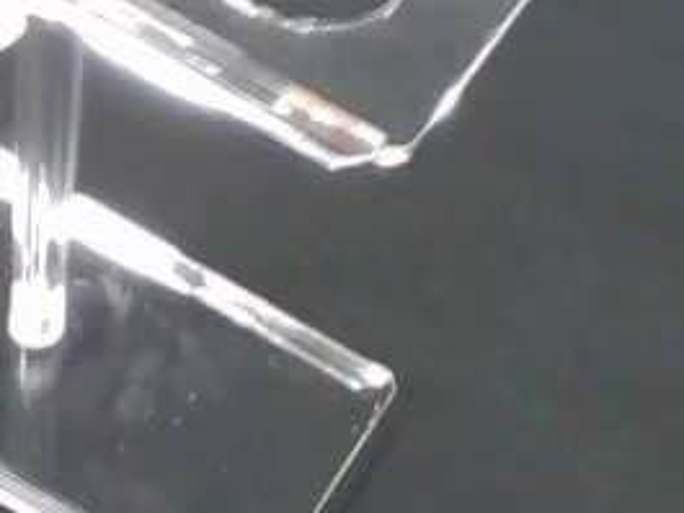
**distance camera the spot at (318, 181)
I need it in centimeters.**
52.2 centimeters.

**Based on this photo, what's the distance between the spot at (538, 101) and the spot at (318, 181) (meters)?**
0.092 meters.

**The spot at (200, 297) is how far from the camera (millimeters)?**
484 millimeters.

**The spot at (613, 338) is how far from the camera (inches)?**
19.9 inches.

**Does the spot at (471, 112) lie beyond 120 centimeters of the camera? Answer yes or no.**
No.

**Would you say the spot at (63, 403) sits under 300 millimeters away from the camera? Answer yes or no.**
No.

